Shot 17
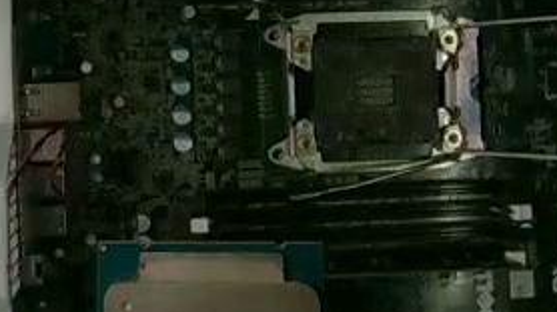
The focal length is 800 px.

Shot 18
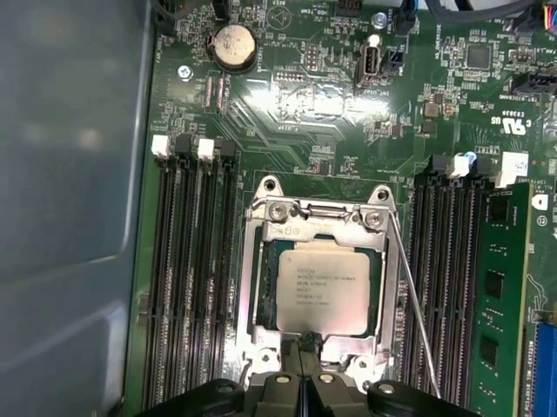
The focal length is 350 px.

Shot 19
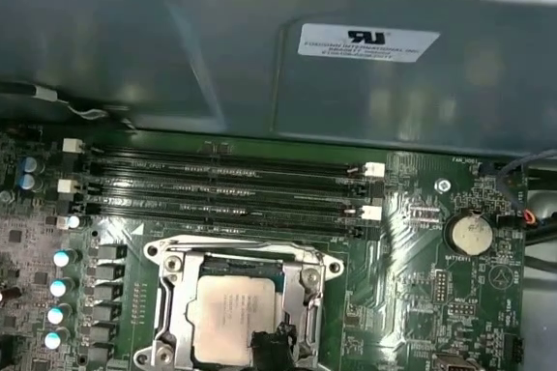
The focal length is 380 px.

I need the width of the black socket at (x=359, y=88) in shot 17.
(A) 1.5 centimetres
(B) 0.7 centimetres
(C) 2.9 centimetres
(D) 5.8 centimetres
D
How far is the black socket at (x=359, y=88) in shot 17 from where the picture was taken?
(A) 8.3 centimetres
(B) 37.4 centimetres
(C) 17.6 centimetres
B
